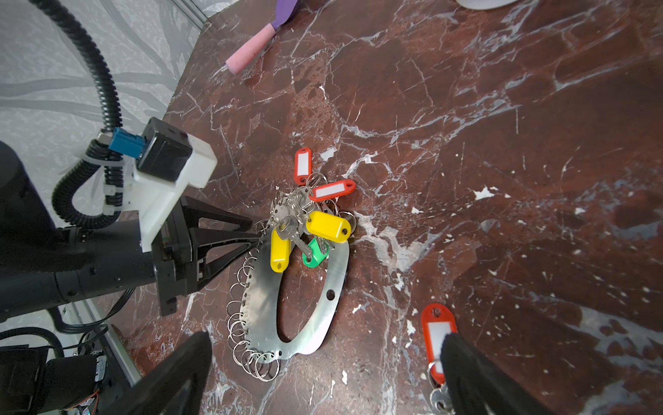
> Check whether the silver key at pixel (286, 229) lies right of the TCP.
No
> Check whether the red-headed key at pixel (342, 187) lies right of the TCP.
Yes
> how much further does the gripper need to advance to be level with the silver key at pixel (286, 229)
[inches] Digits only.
6.1
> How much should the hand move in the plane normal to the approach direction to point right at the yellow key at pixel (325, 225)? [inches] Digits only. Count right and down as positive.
[0.2, 1.1]
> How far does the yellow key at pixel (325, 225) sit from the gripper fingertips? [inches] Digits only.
5.3
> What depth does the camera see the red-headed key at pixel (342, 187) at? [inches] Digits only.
9.1
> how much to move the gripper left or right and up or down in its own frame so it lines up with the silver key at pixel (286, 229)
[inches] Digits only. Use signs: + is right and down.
[-1.4, 1.8]
